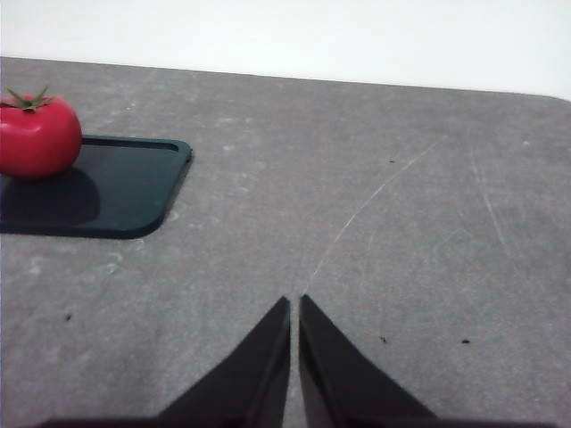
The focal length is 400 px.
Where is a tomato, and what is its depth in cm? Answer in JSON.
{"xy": [37, 135], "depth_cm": 33.4}
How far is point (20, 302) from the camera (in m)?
0.257
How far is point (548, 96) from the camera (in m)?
0.705
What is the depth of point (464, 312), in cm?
27.8
